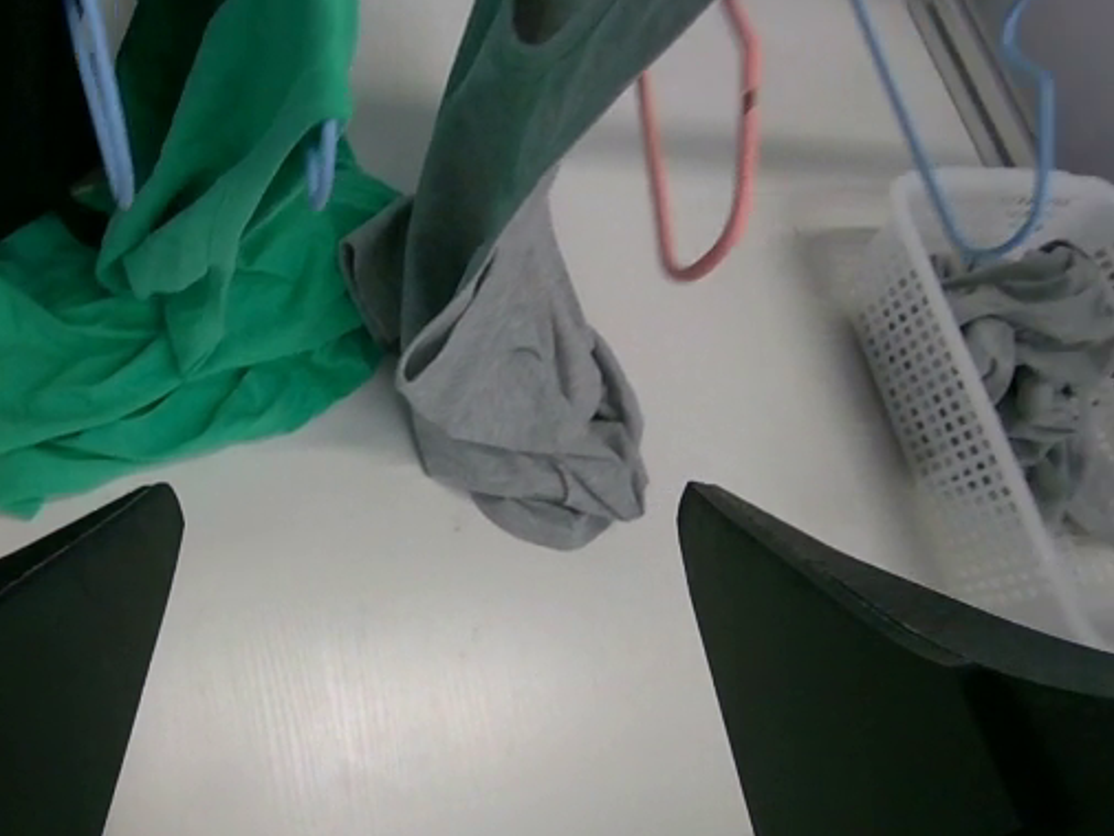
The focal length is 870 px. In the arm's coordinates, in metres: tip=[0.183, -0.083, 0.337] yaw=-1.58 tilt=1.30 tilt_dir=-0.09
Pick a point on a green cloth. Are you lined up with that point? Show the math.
Green cloth: at (203, 333)
Where the gripper would land, going straight down: (257, 679)
Error right in the image ≈ -0.044 m
Error up in the image ≈ 0.148 m
Image right, in the arm's axes = (cos(yaw), sin(yaw)) = (cos(-1.58), sin(-1.58)) = (-0.009, -1.000)
Image up, in the arm's axes = (-sin(yaw), cos(yaw)) = (1.000, -0.009)
Move = error right · image right + error up · image up = -0.044 · (-0.009, -1.000) + 0.148 · (1.000, -0.009) = (0.148, 0.043) m
Goal = tip + move = (0.183, -0.083) + (0.148, 0.043) = (0.331, -0.040) m
Length of the move = √(0.148² + 0.043²) = 0.154 m
Lined up (within 0.02 m)? 0.154 ≥ 0.02, so no
